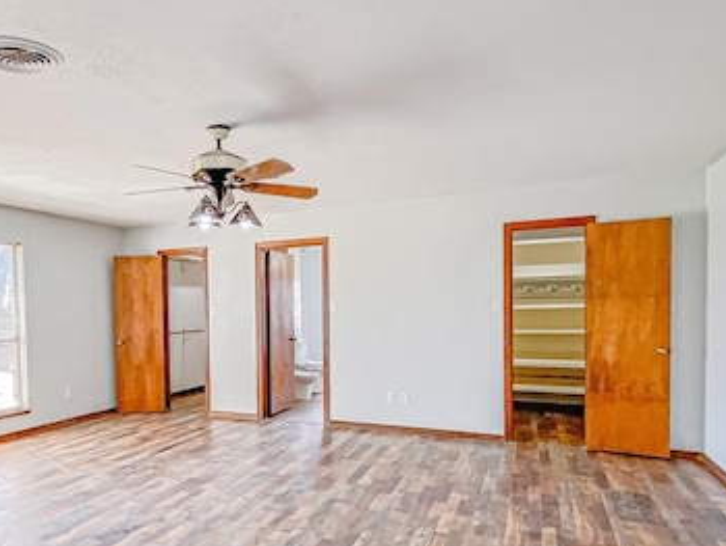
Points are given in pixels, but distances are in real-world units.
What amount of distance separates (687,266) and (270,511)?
13.2 feet

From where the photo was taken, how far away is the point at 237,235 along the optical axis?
664 cm

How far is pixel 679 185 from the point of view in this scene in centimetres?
541

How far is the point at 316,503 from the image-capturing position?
370 centimetres

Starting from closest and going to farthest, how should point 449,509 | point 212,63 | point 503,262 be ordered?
point 212,63
point 449,509
point 503,262

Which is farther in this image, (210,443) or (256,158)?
(210,443)

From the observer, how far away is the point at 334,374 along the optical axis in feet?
20.2

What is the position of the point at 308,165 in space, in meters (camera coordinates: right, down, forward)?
(-0.46, -0.81, 4.36)

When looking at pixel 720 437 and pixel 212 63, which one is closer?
pixel 212 63

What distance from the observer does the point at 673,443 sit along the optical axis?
205 inches

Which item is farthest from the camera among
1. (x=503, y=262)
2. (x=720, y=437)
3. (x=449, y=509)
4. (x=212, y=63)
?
(x=503, y=262)

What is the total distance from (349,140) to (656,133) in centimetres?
200

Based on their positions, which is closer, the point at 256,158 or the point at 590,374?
the point at 256,158

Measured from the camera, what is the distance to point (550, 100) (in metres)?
3.34

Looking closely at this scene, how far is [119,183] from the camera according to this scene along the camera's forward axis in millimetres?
4556

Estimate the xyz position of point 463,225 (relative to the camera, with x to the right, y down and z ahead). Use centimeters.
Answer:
(91, -43, 585)

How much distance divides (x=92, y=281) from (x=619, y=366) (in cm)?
571

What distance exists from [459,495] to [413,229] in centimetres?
282

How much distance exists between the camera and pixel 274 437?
5.59 meters

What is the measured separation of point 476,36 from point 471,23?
0.12 metres

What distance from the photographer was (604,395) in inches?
208

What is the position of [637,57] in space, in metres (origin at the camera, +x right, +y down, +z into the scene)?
(1.16, -0.93, 2.86)

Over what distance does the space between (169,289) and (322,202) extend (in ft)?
9.54
